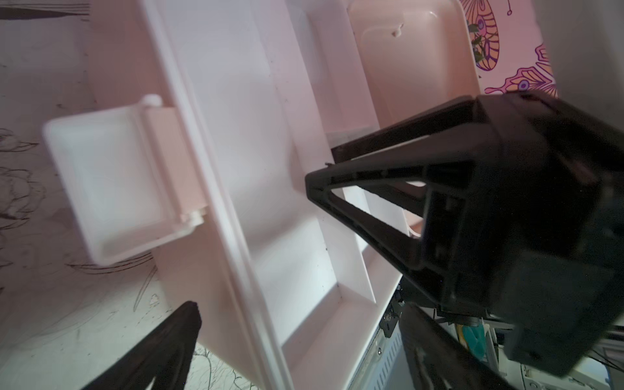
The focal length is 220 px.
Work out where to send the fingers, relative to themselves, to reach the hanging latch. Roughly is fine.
Left 6 centimeters; up 6 centimeters; back 0 centimeters
